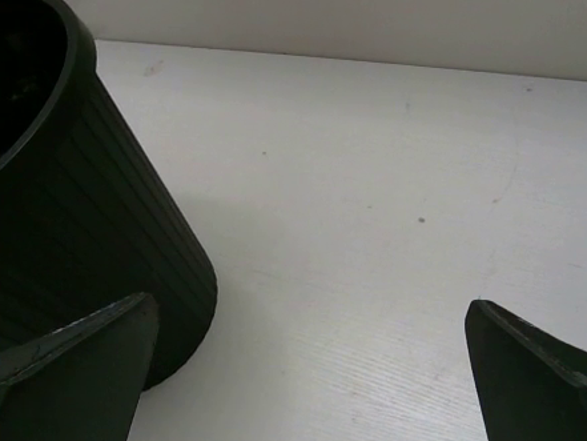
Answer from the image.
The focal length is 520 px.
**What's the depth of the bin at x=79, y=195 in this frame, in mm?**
~312 mm

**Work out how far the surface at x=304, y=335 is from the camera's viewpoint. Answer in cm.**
~47 cm

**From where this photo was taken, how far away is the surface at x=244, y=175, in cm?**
~61 cm

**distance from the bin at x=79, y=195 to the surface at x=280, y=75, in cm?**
~43 cm

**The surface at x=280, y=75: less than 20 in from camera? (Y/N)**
N

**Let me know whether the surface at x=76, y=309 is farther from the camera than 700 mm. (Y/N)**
N

